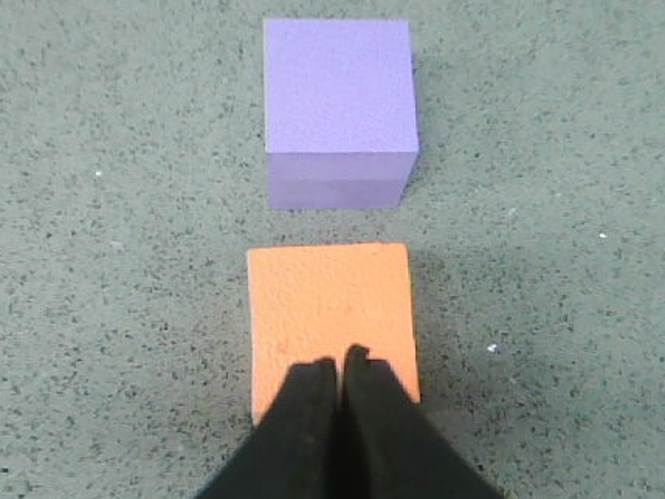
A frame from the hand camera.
Input: What depth would a depth sensor at the camera report for the spot at (296,464)? Answer in centimetres. Digits only.
Output: 9
Input: What depth would a depth sensor at the camera report for the spot at (523,143)? Answer in centimetres. Digits only.
Output: 37
Input: What depth would a depth sensor at the camera report for the spot at (532,337)? Answer in centimetres. Digits only.
Output: 34
Input: What depth would a depth sensor at the camera report for the spot at (217,79)? Answer in centimetres. Digits only.
Output: 37
Input: What depth would a depth sensor at the camera report for the spot at (120,42)? Answer in centimetres. Digits only.
Output: 37
Input: What depth would a depth sensor at the camera report for the spot at (664,265)? Answer in centimetres. Digits only.
Output: 35
Input: Camera distance of the spot at (87,360)? Answer in centimetres. Digits only.
Output: 32
